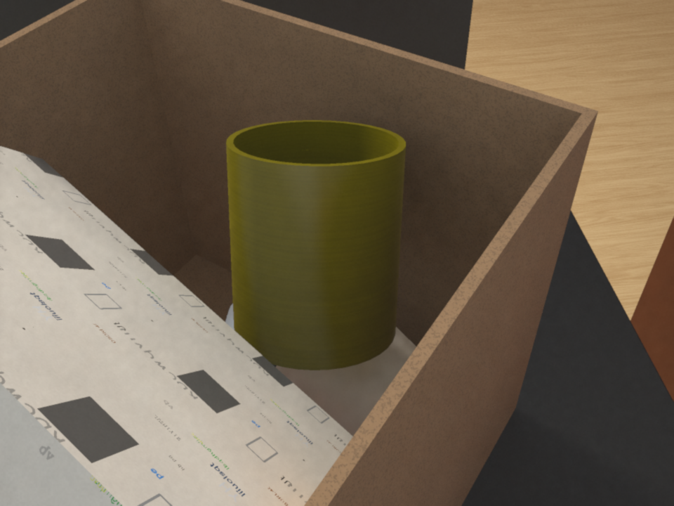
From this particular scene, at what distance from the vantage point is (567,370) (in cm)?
48.1

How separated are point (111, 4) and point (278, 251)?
0.186 metres

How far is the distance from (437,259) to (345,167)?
0.134m

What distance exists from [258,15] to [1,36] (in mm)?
522

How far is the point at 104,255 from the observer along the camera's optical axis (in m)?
0.290

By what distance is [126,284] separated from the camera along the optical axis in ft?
0.913

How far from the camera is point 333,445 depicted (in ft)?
0.925

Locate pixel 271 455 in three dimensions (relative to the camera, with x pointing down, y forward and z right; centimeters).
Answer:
(6.4, 23.4, -2.1)

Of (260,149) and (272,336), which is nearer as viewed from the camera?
(272,336)

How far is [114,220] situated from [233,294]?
15.6 centimetres

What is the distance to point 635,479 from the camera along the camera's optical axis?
1.401ft

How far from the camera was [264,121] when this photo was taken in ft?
1.373

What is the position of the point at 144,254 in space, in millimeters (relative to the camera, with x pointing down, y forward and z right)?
(1, 330, -85)

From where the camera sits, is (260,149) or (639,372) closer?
(260,149)

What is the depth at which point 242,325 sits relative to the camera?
33.7 cm

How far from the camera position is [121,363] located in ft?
0.708

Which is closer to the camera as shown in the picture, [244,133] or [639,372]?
[244,133]
